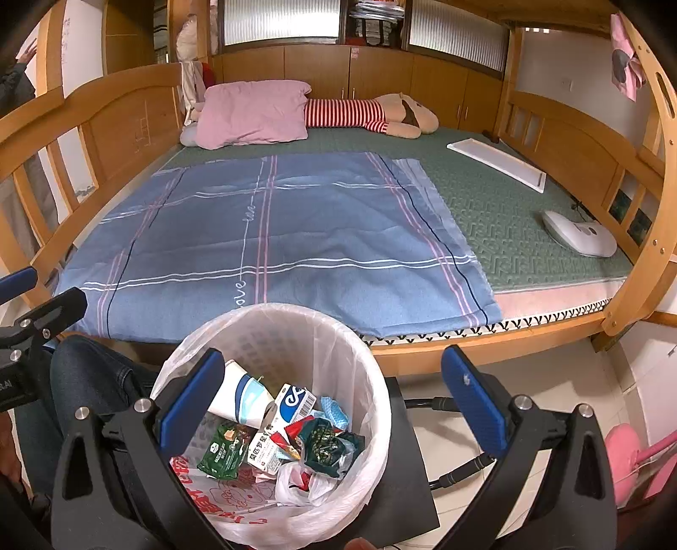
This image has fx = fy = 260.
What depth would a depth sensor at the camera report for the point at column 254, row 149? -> approx. 890 mm
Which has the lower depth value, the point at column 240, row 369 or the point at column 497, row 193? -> the point at column 240, row 369
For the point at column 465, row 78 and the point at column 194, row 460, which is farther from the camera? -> the point at column 465, row 78
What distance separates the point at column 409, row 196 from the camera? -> approx. 634 mm
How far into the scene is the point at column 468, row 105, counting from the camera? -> approx. 1291 mm
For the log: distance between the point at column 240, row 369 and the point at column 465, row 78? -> approx. 1887 mm
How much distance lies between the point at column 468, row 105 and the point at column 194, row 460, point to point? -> approx. 2032 mm
